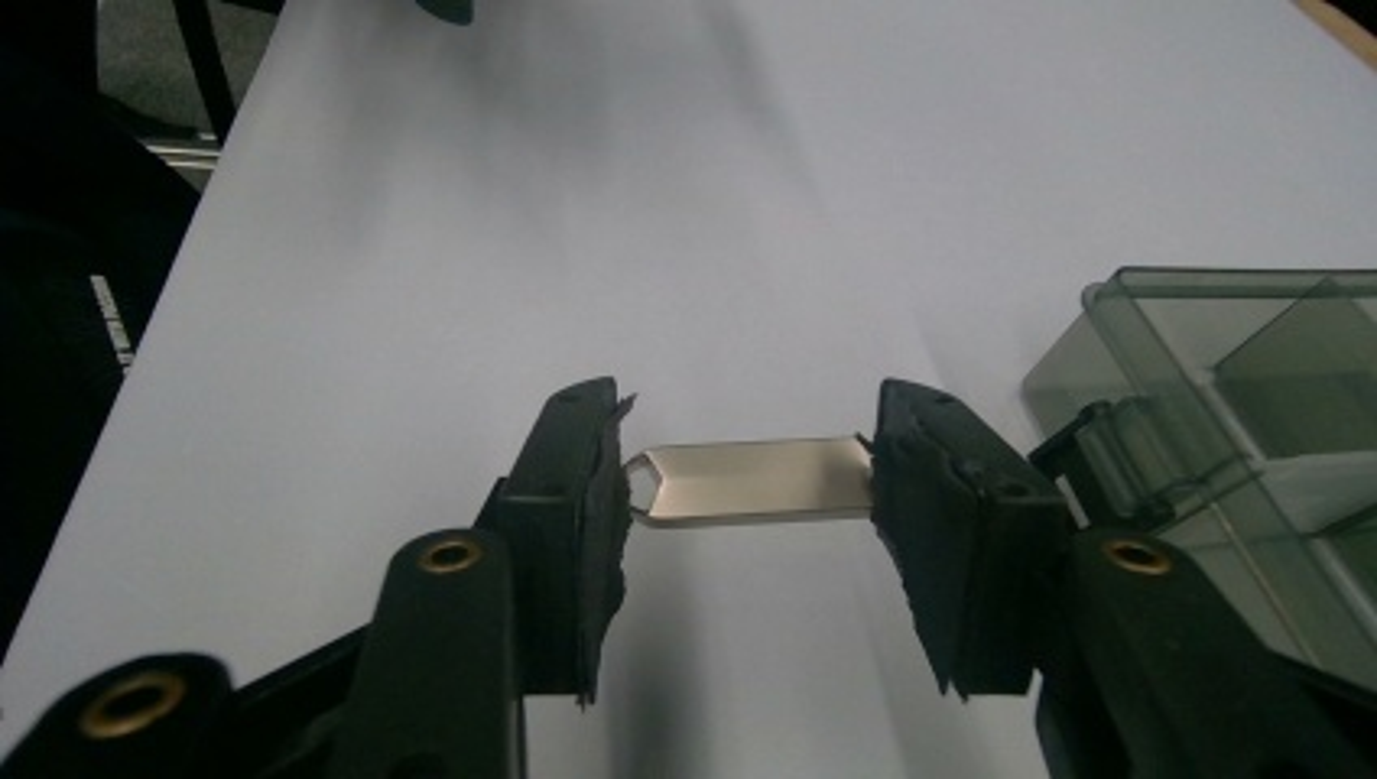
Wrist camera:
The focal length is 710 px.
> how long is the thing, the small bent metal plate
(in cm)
3.1 cm
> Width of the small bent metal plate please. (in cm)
1.0 cm
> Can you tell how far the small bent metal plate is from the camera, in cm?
9.0 cm
